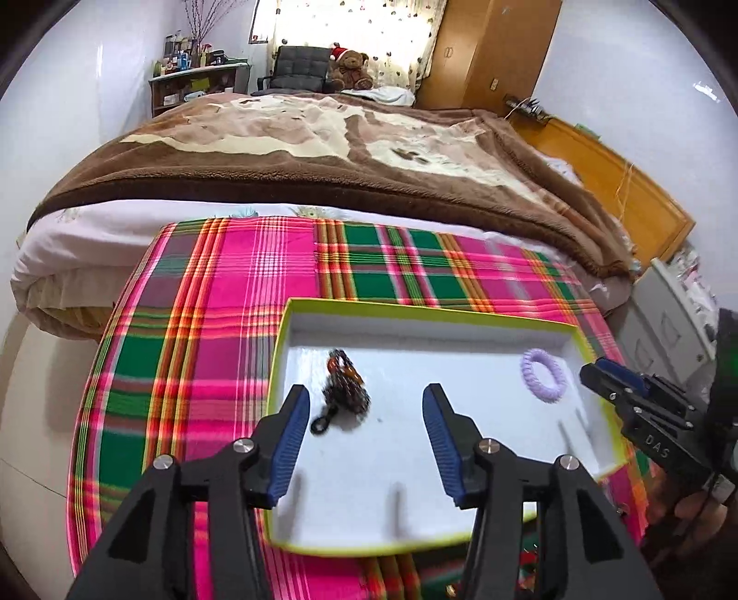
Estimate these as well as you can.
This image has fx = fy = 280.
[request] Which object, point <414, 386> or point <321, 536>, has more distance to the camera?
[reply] point <414, 386>
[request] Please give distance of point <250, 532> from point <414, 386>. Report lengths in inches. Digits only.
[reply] 6.3
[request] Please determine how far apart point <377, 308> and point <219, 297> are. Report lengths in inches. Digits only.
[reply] 5.0
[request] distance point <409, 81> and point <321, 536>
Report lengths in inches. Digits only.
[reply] 106.0
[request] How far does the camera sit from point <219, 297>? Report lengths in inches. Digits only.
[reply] 8.2
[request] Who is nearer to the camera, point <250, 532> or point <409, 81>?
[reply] point <250, 532>
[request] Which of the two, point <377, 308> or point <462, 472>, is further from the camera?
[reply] point <377, 308>
